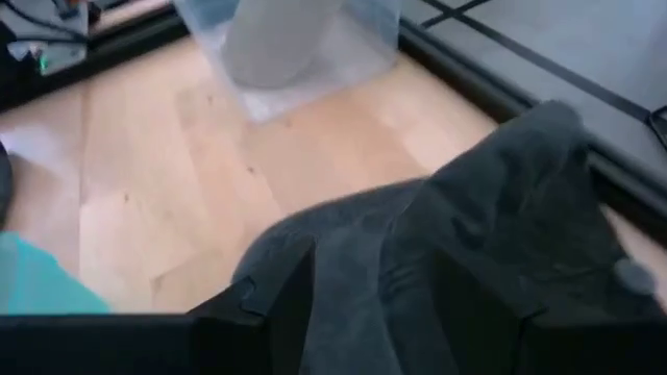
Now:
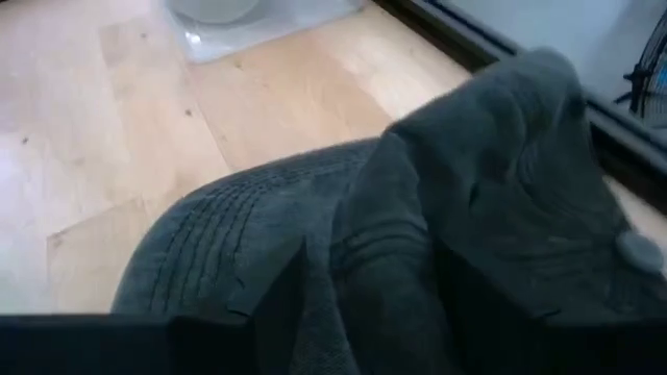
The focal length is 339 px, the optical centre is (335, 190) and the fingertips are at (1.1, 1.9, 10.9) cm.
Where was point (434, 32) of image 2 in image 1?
[462, 89]
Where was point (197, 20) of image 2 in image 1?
[253, 84]
